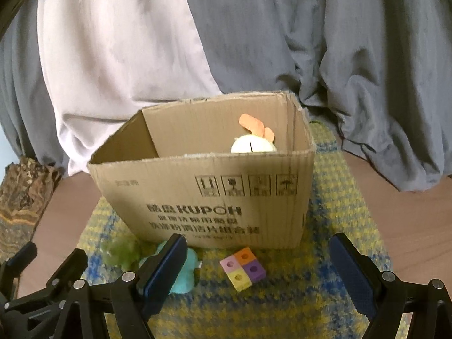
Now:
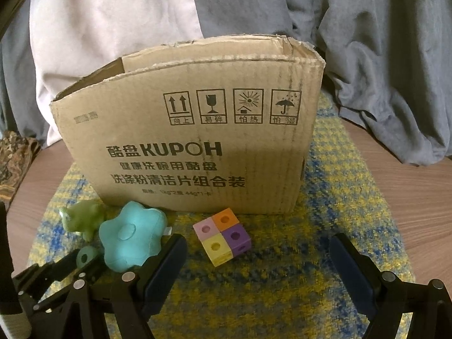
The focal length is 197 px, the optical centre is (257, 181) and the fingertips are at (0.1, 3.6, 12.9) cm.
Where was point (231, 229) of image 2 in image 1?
[250, 263]
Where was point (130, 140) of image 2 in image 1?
[168, 202]
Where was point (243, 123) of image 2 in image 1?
[256, 195]
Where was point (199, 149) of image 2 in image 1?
[224, 211]
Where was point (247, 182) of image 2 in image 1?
[262, 230]
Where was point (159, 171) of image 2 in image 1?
[192, 222]
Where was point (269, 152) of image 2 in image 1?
[277, 212]
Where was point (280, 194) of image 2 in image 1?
[287, 237]
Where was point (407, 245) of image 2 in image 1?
[397, 268]
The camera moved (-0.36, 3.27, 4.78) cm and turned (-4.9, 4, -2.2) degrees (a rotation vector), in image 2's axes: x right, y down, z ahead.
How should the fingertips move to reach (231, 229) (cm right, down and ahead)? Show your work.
In image 1: (250, 263)
Lens distortion: too large to triangulate
Depth ≈ 16.7 cm
Right of the camera = (x − centre x) × depth ÷ focal length = (231 − 257) × 16.7 ÷ 197 = -2.2 cm
Down from the camera = (y − centre y) × depth ÷ focal length = (229 − 181) × 16.7 ÷ 197 = 4.1 cm
Offset = (right, down, depth) − fingertips = (-2.2, 4.1, 16.7) − (0.1, 3.6, 12.9) = (-2.3, 0.5, 3.8) cm
Between the fingers? no
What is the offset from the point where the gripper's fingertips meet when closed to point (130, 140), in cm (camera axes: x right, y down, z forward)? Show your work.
In image 1: (168, 202)
Lens distortion: too large to triangulate
Depth ≈ 12.3 cm
Right of the camera ≈ -9.4 cm
Down from the camera ≈ -3.1 cm
Offset = (right, down, depth) − fingertips = (-9.4, -3.1, 12.3) − (0.1, 3.6, 12.9) = (-9.5, -6.7, -0.6) cm
Between the fingers? no
